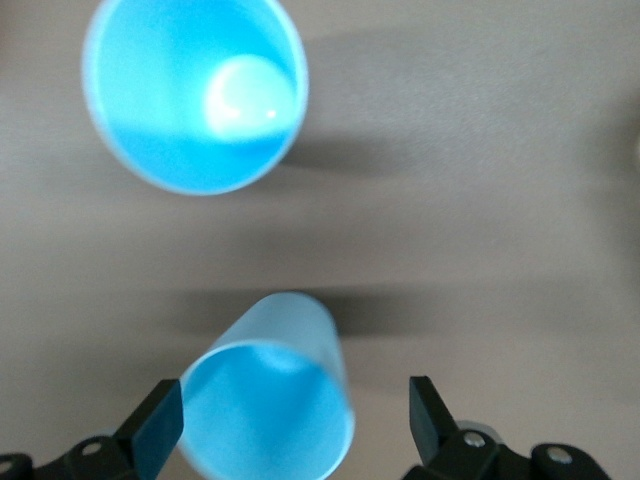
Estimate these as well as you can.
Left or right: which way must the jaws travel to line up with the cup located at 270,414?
Left

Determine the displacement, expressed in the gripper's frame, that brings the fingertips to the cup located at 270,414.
1.7 cm left, then 4.1 cm down, then 4.4 cm forward

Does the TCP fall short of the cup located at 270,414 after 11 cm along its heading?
No

